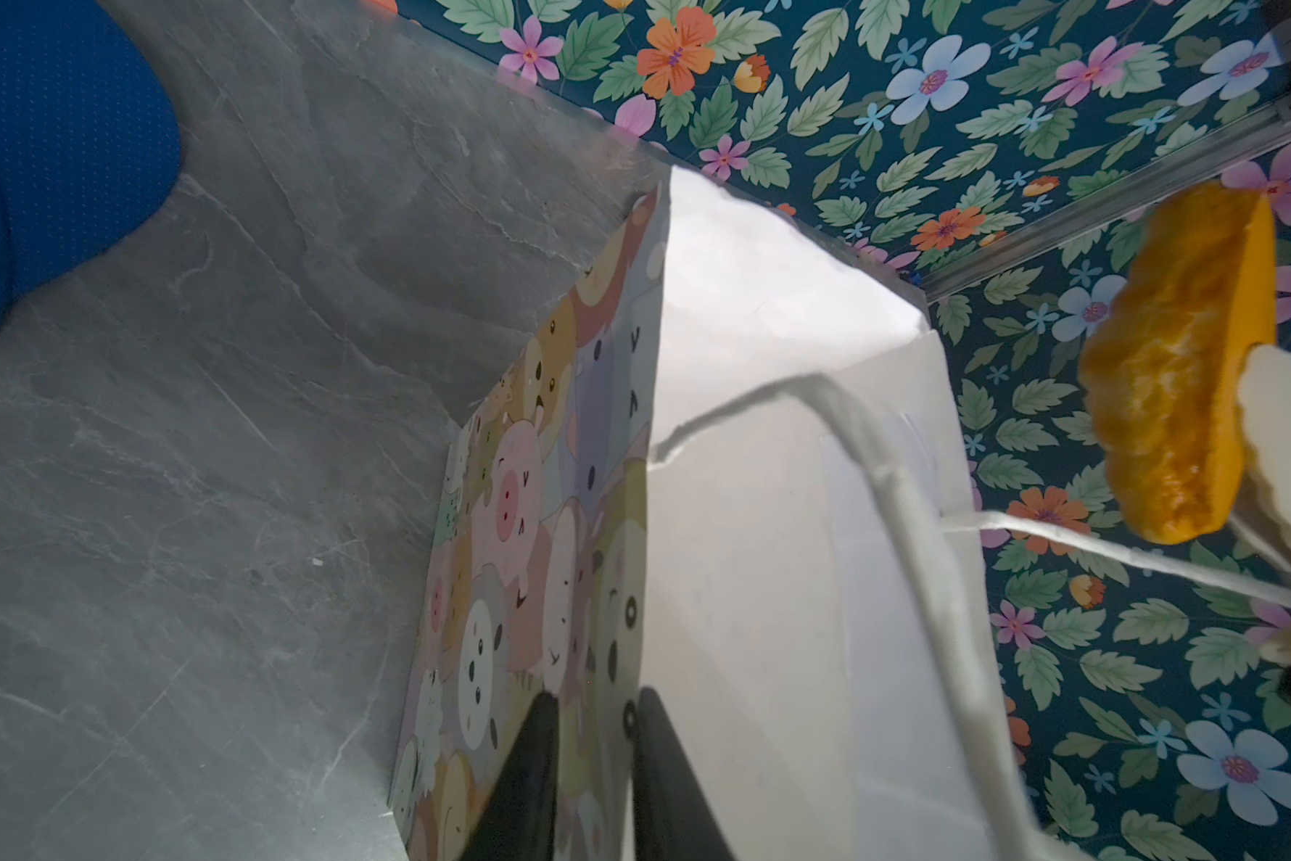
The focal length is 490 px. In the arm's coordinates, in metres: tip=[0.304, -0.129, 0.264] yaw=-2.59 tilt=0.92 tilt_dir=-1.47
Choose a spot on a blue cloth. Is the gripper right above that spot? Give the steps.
Blue cloth: pixel (59, 88)
Going straight down, the gripper lands at: (596, 719)
Offset right in the image ≈ -0.205 m
Offset up in the image ≈ 0.267 m
Image right, in the arm's axes = (cos(yaw), sin(yaw)) = (cos(-2.59), sin(-2.59)) = (-0.852, -0.524)
Image up, in the arm's axes = (-sin(yaw), cos(yaw)) = (0.524, -0.852)
Move = offset right × image right + offset up × image up = -0.205 × (-0.852, -0.524) + 0.267 × (0.524, -0.852) = (0.315, -0.120) m
New position = tip + move = (0.304, -0.129) + (0.315, -0.120) = (0.619, -0.249) m
Distance to move = √(0.315² + (-0.120)²) = 0.337 m
Lined up (within 0.02 m)? 0.337 ≥ 0.02, so no
